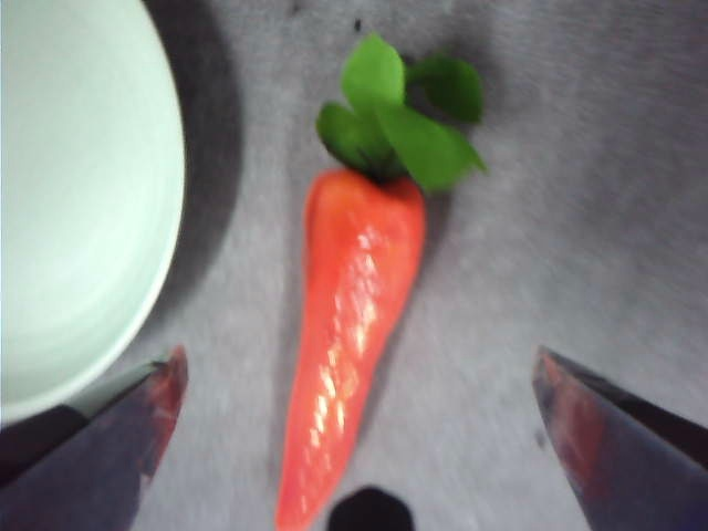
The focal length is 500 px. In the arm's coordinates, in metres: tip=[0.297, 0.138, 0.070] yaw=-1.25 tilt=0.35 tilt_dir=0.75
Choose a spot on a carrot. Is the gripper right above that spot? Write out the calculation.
Carrot: at (354, 298)
Going straight down, the gripper lands at: (377, 335)
Gap right in the picture ≈ -0.007 m
Gap up in the picture ≈ 0.013 m
Picture right, in the arm's axes = (cos(yaw), sin(yaw)) = (cos(-1.25), sin(-1.25)) = (0.315, -0.949)
Picture up, in the arm's axes = (-sin(yaw), cos(yaw)) = (0.949, 0.315)
Move = gap right × picture right + gap up × picture up = -0.007 × (0.315, -0.949) + 0.013 × (0.949, 0.315) = (0.010, 0.011) m
Target = tip + move = (0.297, 0.138) + (0.010, 0.011) = (0.307, 0.149) m
Distance to move = √(0.010² + 0.011²) = 0.015 m
Lined up (within 0.02 m)? 0.015 < 0.02, so yes
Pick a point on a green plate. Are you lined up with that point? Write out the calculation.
Green plate: at (77, 199)
Going straight down, the gripper lands at: (377, 335)
Gap right in the picture ≈ -0.130 m
Gap up in the picture ≈ 0.046 m
Picture right, in the arm's axes = (cos(yaw), sin(yaw)) = (cos(-1.25), sin(-1.25)) = (0.315, -0.949)
Picture up, in the arm's axes = (-sin(yaw), cos(yaw)) = (0.949, 0.315)
Move = gap right × picture right + gap up × picture up = -0.130 × (0.315, -0.949) + 0.046 × (0.949, 0.315) = (0.003, 0.138) m
Target = tip + move = (0.297, 0.138) + (0.003, 0.138) = (0.300, 0.276) m
Distance to move = √(0.003² + 0.138²) = 0.138 m
Lined up (within 0.02 m)? 0.138 ≥ 0.02, so no
